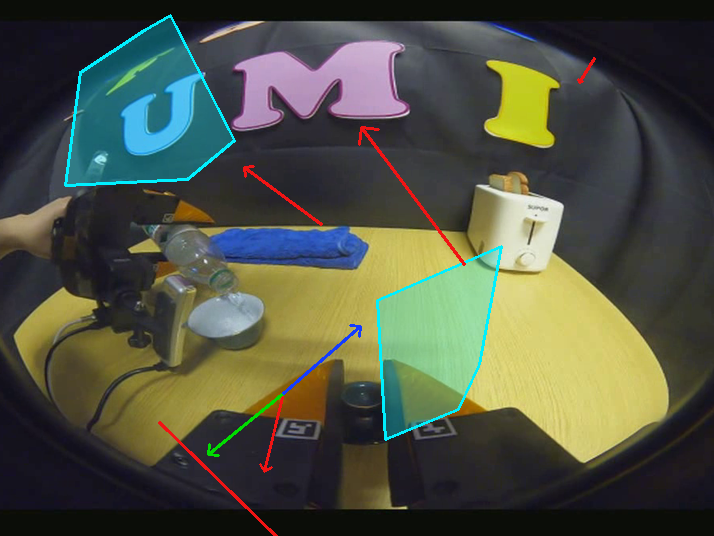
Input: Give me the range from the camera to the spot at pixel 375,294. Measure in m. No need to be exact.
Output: I'd estimate 0.31 metres.
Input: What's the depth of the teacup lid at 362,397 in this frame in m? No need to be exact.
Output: Depth: 0.10 metres.
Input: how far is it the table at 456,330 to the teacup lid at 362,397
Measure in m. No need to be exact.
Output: I'd say 0.17 metres.
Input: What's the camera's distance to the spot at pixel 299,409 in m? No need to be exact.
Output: The camera is 0.08 metres from the spot at pixel 299,409.
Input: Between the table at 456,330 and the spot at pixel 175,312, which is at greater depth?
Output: The table at 456,330 is more distant.
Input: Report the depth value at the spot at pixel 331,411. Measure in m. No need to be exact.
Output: 0.08 metres or so.
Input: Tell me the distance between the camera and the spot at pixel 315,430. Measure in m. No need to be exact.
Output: Roughly 0.06 metres from the viewpoint.
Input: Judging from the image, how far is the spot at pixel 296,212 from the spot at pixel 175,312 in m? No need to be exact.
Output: Close to 0.47 metres.
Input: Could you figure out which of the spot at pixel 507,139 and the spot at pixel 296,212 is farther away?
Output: Farther: the spot at pixel 296,212
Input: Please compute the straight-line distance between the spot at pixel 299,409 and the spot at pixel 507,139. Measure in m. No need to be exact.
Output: Just about 0.58 metres.
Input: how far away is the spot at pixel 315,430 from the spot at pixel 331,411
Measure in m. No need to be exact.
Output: Roughly 0.02 metres.
